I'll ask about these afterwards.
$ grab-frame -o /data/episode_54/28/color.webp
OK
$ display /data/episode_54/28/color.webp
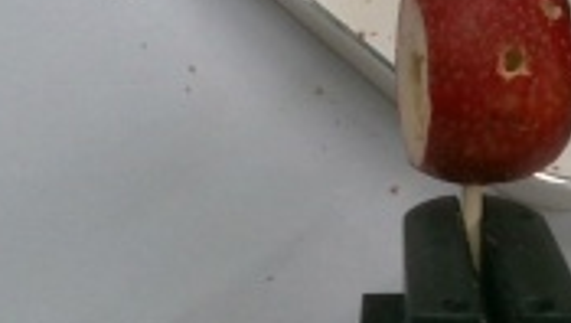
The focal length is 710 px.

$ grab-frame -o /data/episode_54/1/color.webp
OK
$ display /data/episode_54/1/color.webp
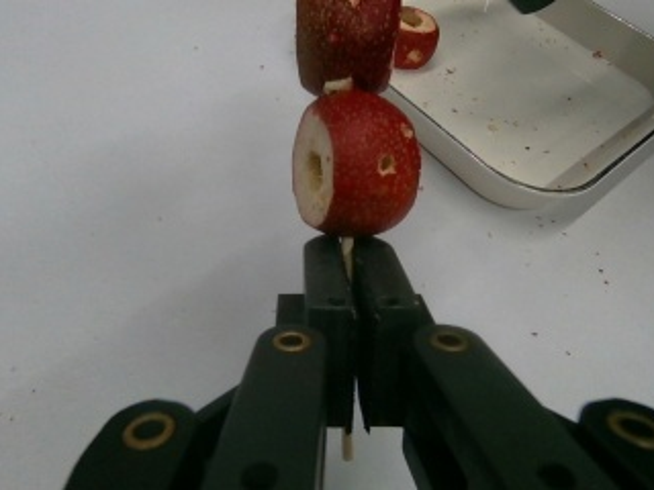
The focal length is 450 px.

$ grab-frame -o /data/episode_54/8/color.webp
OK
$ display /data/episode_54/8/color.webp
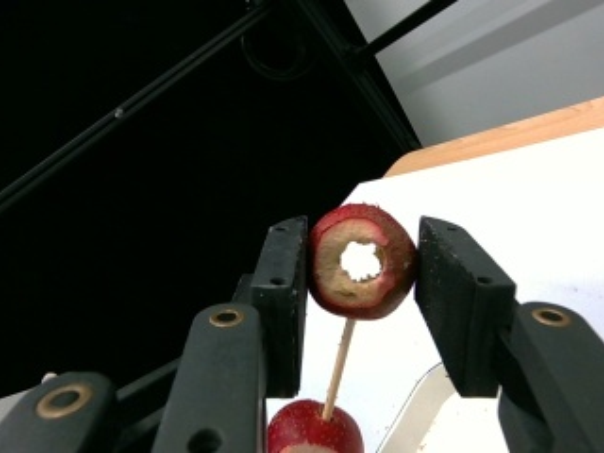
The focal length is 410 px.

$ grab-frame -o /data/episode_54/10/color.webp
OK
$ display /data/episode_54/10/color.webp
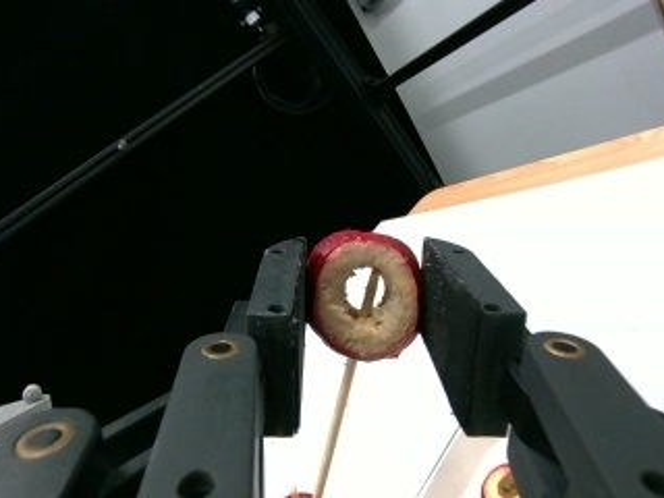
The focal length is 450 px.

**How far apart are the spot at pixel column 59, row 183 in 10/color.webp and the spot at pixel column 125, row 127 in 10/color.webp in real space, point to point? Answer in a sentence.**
The distance is about 22.0 centimeters.

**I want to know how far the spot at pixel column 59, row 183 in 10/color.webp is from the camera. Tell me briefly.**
About 106.1 centimeters from the camera.

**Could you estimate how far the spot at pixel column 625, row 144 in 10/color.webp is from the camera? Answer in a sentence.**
It's about 43.4 centimeters away.

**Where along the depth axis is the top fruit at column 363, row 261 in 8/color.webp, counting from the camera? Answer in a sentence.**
The top fruit at column 363, row 261 in 8/color.webp sits about 8.3 centimeters away.

